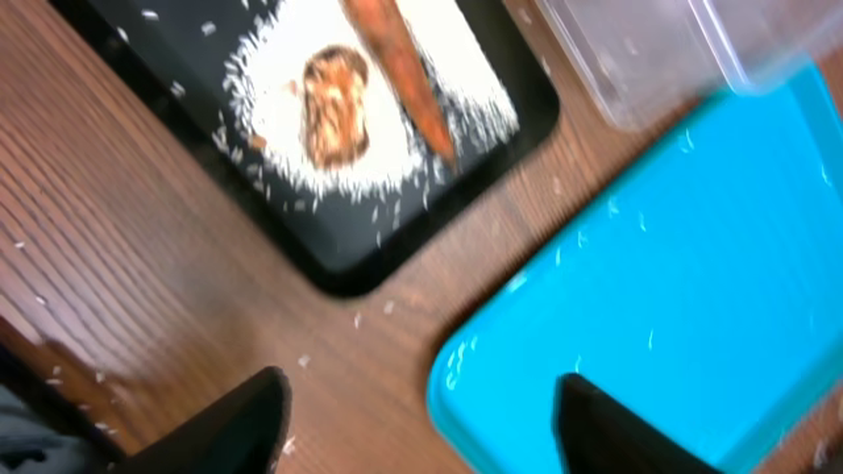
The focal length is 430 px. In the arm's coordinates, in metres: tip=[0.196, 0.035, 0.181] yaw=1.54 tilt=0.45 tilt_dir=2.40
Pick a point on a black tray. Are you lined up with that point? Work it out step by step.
Black tray: pixel (347, 258)
Going straight down, the gripper lands at: (332, 256)
Offset right in the image ≈ 0.009 m
Offset up in the image ≈ -0.002 m
Image right, in the arm's axes = (cos(yaw), sin(yaw)) = (cos(1.54), sin(1.54)) = (0.031, 1.000)
Image up, in the arm's axes = (-sin(yaw), cos(yaw)) = (-1.000, 0.031)
Move = offset right · image right + offset up · image up = 0.009 · (0.031, 1.000) + (-0.002) · (-1.000, 0.031) = (0.002, 0.009) m
Goal = tip + move = (0.196, 0.035) + (0.002, 0.009) = (0.198, 0.044) m
Length of the move = √(0.002² + 0.009²) = 0.009 m
Lined up (within 0.02 m)? 0.009 < 0.02, so yes
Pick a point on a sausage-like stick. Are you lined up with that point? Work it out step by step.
Sausage-like stick: pixel (393, 41)
Going straight down, the gripper lands at: (332, 256)
Offset right in the image ≈ 0.037 m
Offset up in the image ≈ 0.133 m
Image right, in the arm's axes = (cos(yaw), sin(yaw)) = (cos(1.54), sin(1.54)) = (0.031, 1.000)
Image up, in the arm's axes = (-sin(yaw), cos(yaw)) = (-1.000, 0.031)
Move = offset right · image right + offset up · image up = 0.037 · (0.031, 1.000) + 0.133 · (-1.000, 0.031) = (-0.132, 0.041) m
Goal = tip + move = (0.196, 0.035) + (-0.132, 0.041) = (0.064, 0.076) m
Length of the move = √((-0.132)² + 0.041²) = 0.138 m
Lined up (within 0.02 m)? 0.138 ≥ 0.02, so no
